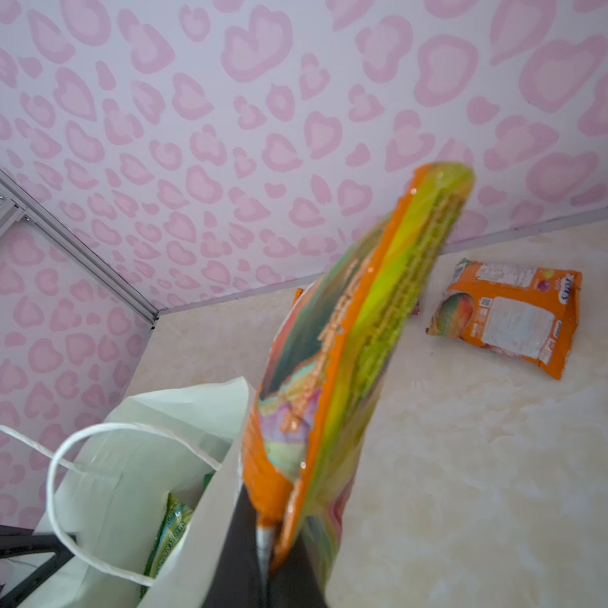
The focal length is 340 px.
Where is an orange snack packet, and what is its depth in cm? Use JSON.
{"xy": [508, 307], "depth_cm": 41.0}
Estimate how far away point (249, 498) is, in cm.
8.4
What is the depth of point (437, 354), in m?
0.463
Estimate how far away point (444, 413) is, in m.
0.417
